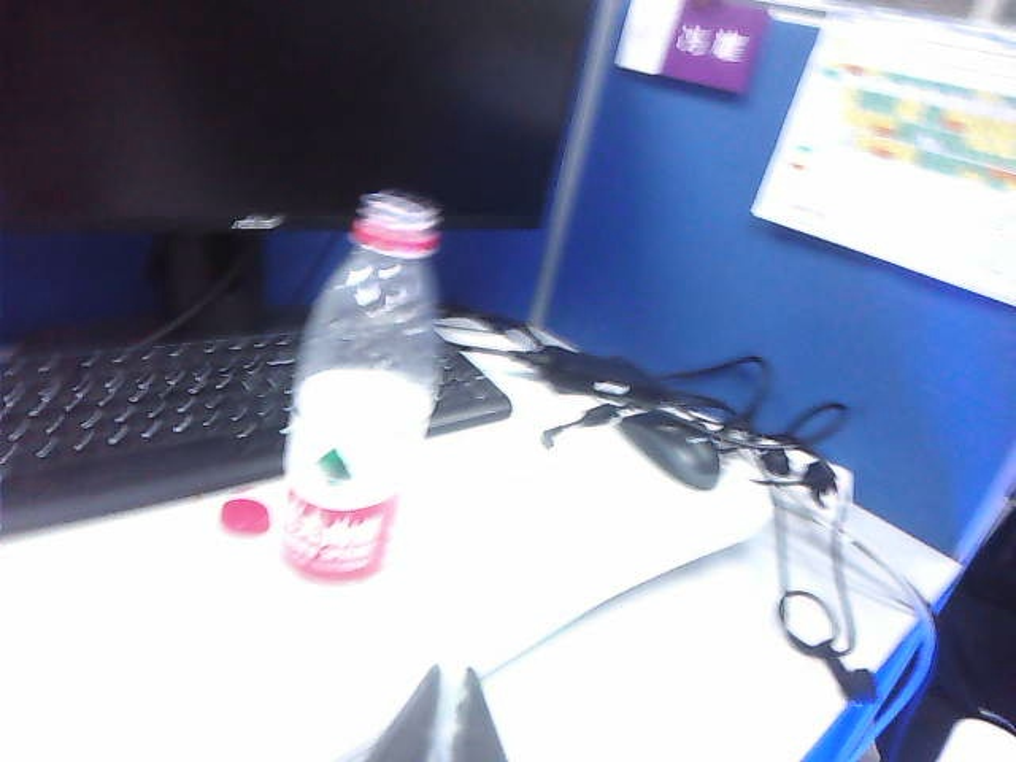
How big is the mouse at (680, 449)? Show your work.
Actual size ≈ 9.4 cm
Opposite edges: (634, 415), (718, 477)
Size in pixels = √((718 - 634)² + (477 - 415)²) = 104 px
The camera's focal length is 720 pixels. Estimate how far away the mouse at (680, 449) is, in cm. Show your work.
Distance = focal length × actual size / size in pixels = 720 × 9.4 / 104 = 65.1 cm
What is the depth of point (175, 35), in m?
0.418
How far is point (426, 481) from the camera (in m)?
0.515
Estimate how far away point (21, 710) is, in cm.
29.6
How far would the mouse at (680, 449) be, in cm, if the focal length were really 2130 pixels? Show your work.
Distance = focal length × actual size / size in pixels = 2130 × 9.4 / 104 = 192.5 cm
